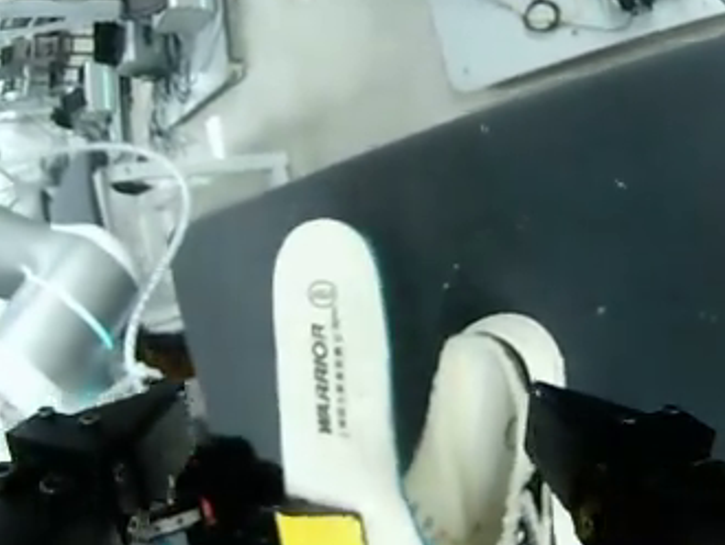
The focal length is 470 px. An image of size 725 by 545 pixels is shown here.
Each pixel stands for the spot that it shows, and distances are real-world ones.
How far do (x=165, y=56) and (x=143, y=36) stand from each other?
0.510ft

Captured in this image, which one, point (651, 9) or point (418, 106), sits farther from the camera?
point (418, 106)

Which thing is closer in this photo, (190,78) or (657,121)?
(657,121)

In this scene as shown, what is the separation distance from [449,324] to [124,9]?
1.82 metres

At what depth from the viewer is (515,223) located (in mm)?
290

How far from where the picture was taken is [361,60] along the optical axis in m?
1.27

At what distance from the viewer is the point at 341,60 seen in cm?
132.7

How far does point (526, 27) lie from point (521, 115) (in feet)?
2.45

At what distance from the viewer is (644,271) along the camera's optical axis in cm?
23.4

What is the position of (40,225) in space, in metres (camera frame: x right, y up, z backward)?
(-0.308, 0.038, -0.366)

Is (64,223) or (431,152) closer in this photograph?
(431,152)

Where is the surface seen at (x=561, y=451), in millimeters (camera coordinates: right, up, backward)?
(41, -38, -86)

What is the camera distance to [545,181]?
26.8 cm

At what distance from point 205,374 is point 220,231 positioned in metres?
0.27

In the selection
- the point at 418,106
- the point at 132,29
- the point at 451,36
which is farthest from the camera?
the point at 132,29

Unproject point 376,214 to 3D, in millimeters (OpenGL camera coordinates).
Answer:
(12, 47, -374)

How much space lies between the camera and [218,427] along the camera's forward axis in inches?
28.42

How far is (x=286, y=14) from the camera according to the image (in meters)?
1.46

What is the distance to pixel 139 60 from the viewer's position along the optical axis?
1847mm

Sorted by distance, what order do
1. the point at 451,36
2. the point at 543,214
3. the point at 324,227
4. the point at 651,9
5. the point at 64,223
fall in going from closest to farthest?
the point at 324,227 → the point at 543,214 → the point at 651,9 → the point at 451,36 → the point at 64,223

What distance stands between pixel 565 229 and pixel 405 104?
3.364 ft

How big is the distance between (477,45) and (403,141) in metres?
0.75

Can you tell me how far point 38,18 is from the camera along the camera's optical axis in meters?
1.46
